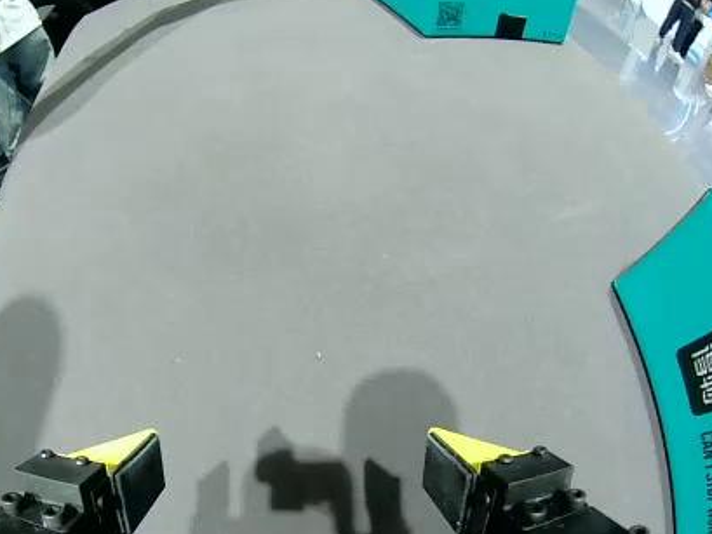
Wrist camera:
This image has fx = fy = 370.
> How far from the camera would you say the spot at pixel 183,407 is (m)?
~0.214 m
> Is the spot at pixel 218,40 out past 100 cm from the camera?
no
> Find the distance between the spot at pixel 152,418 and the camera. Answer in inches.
~8.2 in
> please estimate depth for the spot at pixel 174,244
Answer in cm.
~27.5 cm
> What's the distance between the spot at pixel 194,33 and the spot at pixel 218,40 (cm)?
~7.0 cm
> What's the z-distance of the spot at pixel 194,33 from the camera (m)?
~0.465 m
